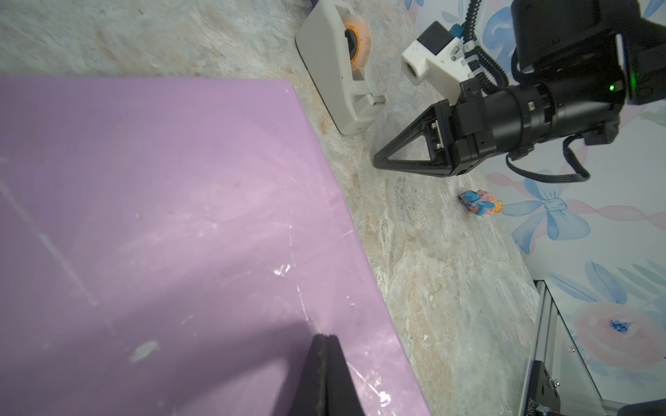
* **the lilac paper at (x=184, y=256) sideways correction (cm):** left: 4.5
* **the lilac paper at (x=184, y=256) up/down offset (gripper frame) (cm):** up: 4.2
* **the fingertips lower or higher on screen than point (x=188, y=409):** higher
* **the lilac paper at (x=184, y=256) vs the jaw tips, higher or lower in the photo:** higher
